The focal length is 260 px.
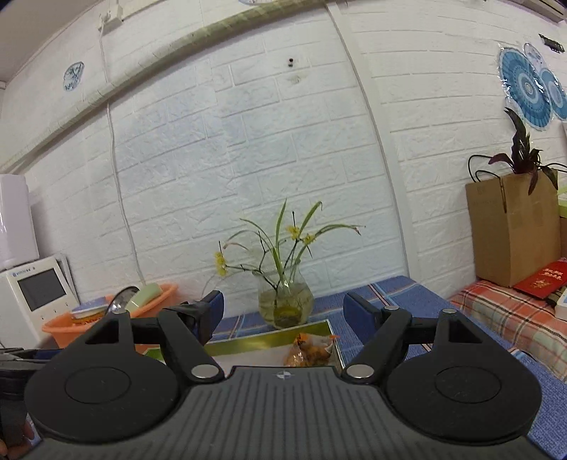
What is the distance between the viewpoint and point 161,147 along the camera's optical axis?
0.591m

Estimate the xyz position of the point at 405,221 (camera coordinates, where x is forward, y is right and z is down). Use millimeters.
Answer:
(581, 284, -22)

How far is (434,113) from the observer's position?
555 mm

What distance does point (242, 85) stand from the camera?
569mm

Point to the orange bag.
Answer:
[312,350]

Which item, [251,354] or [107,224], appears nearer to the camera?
[251,354]

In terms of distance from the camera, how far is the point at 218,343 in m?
0.334

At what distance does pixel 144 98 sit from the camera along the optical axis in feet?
1.894

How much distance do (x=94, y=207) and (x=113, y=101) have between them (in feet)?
1.038

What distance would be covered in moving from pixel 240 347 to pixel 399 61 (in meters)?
0.737

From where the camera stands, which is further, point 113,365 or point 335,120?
point 335,120

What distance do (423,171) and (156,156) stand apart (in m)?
0.664

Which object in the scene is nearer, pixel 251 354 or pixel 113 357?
pixel 113 357

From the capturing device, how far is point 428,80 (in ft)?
1.788

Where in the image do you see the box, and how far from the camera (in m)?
(248, 341), 0.333 m

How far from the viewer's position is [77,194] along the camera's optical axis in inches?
23.98

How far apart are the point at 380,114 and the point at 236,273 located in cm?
51.2

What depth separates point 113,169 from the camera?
1.967ft

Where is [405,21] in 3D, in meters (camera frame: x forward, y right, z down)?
(0.526, 0.348, -0.610)
